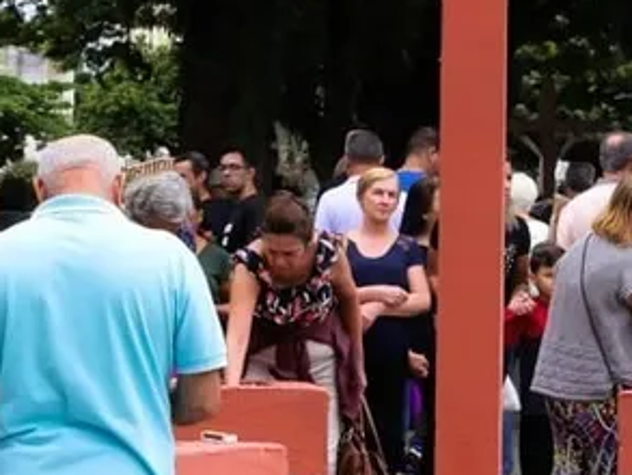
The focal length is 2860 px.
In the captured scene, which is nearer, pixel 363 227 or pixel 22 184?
pixel 363 227

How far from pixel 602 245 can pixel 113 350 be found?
4.94 metres

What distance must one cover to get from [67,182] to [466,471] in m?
3.47

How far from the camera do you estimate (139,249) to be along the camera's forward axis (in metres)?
6.45

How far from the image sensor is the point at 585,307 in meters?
11.1

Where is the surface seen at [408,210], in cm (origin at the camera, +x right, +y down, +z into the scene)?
(43, -12, 1322)

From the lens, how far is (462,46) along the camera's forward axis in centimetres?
955

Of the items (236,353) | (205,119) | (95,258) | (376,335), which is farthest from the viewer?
(205,119)

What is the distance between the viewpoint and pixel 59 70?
62282 mm

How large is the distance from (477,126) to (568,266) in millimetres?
1743

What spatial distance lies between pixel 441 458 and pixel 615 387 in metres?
1.57

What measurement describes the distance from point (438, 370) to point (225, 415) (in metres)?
0.91

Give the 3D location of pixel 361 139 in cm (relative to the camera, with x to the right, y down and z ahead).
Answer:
(23, -49, 1435)

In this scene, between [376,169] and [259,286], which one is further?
[376,169]

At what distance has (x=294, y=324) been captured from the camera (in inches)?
429

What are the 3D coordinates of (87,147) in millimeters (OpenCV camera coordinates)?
(-528, -207, 6661)

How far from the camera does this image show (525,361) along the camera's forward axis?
13.7 meters

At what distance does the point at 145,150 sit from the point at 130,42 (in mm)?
23977

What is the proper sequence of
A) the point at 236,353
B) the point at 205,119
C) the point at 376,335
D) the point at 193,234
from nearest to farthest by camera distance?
the point at 236,353, the point at 376,335, the point at 193,234, the point at 205,119

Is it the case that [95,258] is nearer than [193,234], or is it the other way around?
[95,258]

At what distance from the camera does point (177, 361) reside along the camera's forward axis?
6.53m

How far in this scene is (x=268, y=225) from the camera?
1062 cm

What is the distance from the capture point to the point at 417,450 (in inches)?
526
